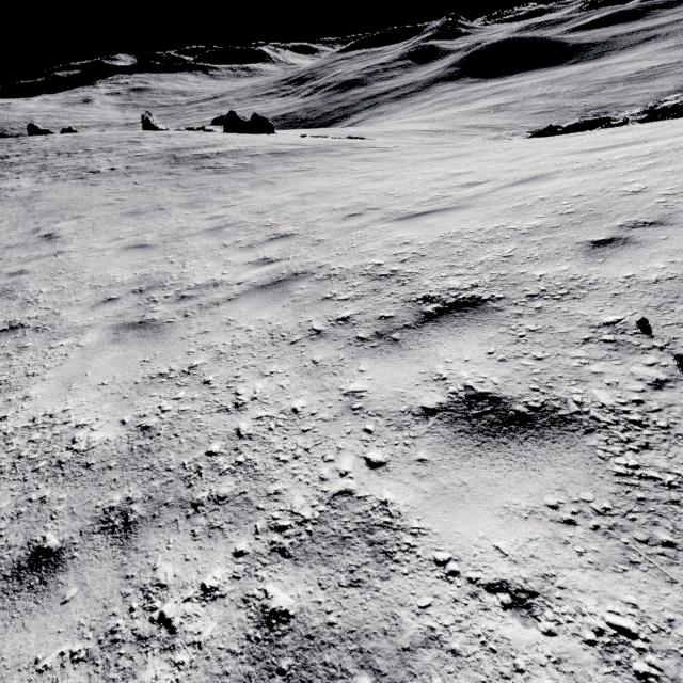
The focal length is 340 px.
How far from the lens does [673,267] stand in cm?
220

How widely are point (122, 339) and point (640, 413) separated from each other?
4.34m

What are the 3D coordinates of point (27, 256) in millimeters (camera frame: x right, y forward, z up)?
(-7434, 8078, 2007)

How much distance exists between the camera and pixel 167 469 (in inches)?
75.9

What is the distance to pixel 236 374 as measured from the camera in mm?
2617

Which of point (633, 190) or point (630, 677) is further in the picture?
point (633, 190)

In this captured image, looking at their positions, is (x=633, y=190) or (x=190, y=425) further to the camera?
(x=633, y=190)

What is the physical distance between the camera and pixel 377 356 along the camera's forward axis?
2.31m

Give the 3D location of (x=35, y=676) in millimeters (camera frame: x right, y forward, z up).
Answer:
(-1132, 1265, -1239)

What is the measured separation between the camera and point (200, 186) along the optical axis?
12750 mm

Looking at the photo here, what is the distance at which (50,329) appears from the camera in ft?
14.7

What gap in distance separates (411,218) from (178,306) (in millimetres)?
3467

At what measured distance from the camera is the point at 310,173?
12.0 metres

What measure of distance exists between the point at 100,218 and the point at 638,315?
12917 mm

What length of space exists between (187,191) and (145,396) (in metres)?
11.8

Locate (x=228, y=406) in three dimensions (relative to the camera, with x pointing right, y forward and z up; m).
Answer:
(-0.76, 2.29, -0.43)

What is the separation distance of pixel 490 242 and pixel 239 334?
255 cm

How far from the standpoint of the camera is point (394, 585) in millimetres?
1163

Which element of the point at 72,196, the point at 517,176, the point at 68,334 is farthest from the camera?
the point at 72,196

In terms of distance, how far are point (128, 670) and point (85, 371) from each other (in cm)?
280

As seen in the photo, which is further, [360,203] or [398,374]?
[360,203]

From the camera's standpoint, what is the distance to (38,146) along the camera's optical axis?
3206 cm

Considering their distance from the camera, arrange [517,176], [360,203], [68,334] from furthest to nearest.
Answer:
1. [360,203]
2. [517,176]
3. [68,334]
